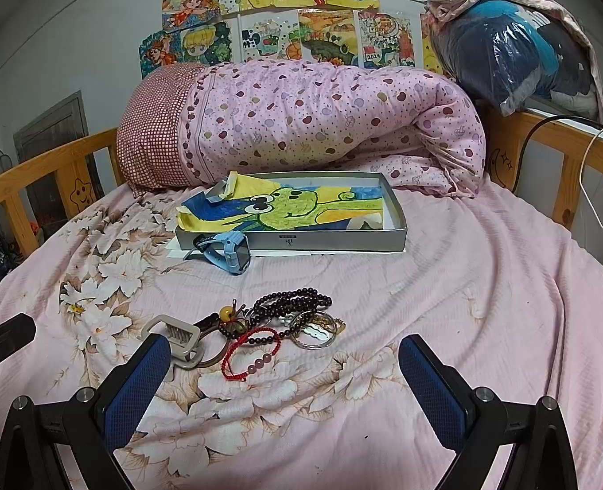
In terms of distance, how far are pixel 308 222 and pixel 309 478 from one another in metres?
0.371

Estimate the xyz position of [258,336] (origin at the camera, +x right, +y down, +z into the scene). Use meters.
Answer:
(-0.041, 0.090, 0.253)

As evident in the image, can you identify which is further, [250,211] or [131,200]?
[131,200]

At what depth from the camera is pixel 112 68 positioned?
97.1cm

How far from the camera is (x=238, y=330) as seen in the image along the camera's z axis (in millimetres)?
246

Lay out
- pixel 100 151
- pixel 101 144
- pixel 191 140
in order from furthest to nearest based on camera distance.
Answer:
pixel 100 151
pixel 101 144
pixel 191 140

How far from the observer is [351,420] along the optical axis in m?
0.168

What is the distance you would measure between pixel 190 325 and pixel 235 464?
13.9cm

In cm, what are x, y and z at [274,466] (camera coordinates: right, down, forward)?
(-1.6, 15.0, 14.0)

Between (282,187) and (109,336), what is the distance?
445 millimetres

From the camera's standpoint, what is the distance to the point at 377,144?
1.878ft

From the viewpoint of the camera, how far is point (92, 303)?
0.957ft

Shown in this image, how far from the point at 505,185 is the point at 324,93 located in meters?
0.459

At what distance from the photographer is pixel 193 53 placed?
3.251 ft

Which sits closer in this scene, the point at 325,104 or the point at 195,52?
the point at 325,104

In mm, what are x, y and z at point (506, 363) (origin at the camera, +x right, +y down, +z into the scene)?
(185, 101, 175)

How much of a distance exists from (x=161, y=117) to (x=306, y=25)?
2.829 ft

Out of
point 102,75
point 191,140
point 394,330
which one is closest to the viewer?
point 394,330

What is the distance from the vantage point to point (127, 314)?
275 mm

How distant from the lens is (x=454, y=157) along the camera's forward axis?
467mm

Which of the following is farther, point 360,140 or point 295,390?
point 360,140

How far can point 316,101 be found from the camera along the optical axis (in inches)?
19.71

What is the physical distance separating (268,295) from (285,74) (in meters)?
0.537
